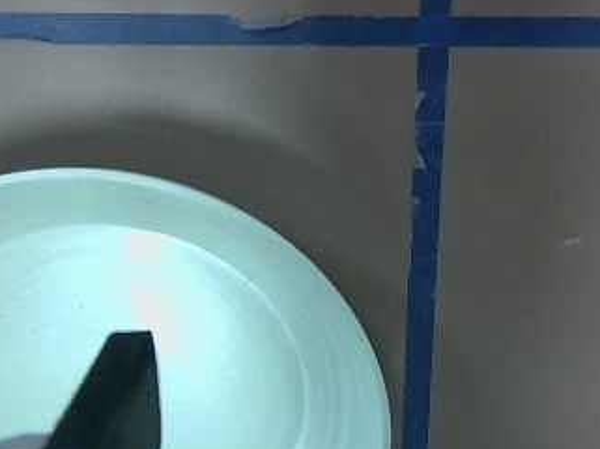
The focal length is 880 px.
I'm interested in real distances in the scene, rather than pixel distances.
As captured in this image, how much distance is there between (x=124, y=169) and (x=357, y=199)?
77mm

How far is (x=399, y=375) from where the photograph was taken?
31.9cm

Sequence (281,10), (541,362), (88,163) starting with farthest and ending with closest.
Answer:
(541,362)
(88,163)
(281,10)

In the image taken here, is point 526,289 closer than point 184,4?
No

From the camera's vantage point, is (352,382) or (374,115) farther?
(352,382)

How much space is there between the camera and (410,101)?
0.275 meters

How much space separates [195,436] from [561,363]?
13.5 centimetres

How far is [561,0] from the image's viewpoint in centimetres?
25.8

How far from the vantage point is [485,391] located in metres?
0.321

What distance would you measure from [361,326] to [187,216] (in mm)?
66

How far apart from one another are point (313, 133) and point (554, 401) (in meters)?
0.135

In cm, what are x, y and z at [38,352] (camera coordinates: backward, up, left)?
(-31.5, -4.4, 9.0)

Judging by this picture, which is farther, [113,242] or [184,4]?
[113,242]

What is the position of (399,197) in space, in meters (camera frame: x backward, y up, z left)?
(-0.290, 0.009, -0.033)

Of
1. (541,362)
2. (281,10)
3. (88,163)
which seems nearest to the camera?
(281,10)

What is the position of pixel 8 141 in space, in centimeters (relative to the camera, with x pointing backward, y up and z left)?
(-28.8, 2.7, 9.4)

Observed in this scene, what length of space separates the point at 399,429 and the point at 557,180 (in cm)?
11.1

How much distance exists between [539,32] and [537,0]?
0.010 metres

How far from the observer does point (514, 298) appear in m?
0.304

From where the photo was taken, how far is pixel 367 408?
0.301 m

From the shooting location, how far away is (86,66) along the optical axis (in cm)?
27.6

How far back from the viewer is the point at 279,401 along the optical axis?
1.048 feet

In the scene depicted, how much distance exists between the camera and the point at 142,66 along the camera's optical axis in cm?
27.5
